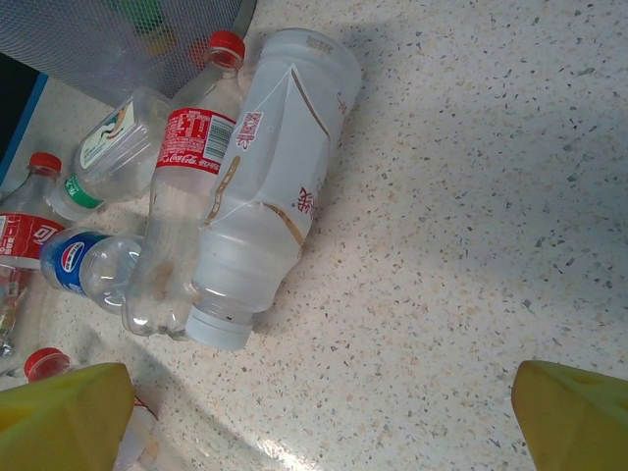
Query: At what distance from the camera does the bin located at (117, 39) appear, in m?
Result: Approximately 0.293m.
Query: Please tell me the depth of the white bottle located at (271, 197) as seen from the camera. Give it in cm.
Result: Around 21.9cm.
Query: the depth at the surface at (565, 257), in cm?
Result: The surface at (565, 257) sits about 18.6cm away.
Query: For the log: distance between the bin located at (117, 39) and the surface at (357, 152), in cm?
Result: Estimated: 20.7cm.
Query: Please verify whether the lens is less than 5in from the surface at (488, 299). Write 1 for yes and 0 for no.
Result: 0
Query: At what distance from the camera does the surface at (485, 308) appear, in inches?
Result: Maybe 7.8in.
